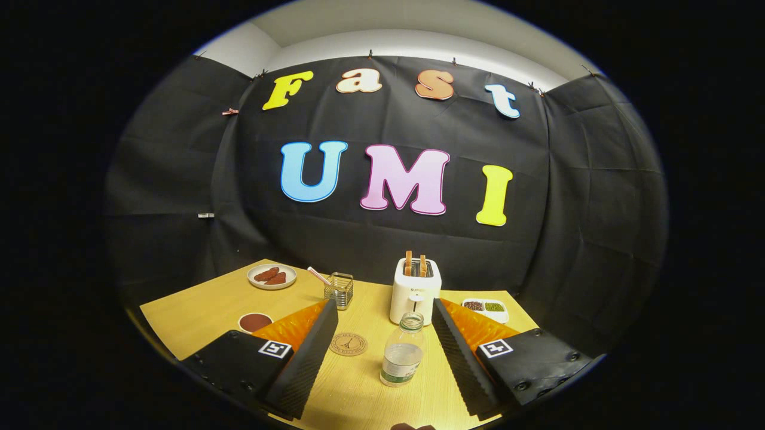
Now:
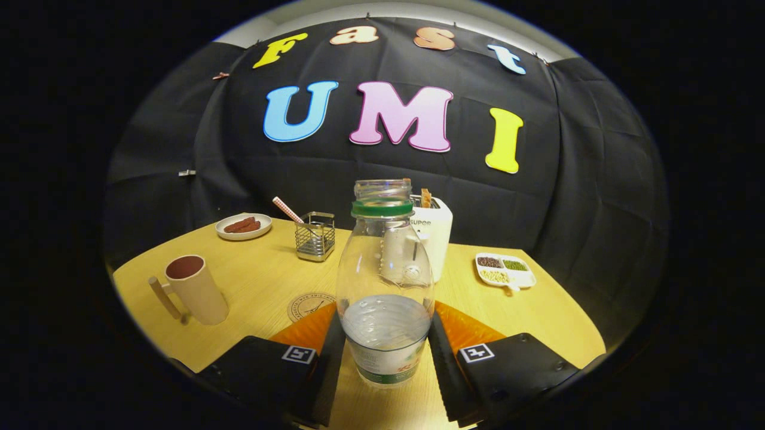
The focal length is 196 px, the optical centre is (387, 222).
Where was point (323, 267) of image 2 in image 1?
[346, 313]
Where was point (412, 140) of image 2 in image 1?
[413, 205]
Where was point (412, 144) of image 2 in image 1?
[413, 209]
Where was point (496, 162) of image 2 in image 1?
[486, 218]
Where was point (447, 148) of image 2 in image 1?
[443, 211]
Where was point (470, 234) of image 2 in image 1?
[461, 282]
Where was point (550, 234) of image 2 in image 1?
[536, 274]
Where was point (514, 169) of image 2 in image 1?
[502, 222]
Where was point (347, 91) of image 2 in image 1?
[356, 152]
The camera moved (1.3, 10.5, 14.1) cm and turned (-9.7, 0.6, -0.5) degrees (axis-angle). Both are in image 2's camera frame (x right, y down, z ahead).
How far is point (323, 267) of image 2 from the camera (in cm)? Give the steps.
In image 1: (346, 313)
Lens distortion: too large to triangulate
Depth: about 39.0 cm
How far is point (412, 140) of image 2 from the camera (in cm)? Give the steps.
In image 1: (413, 205)
Lens distortion: too large to triangulate
Depth: about 58.1 cm
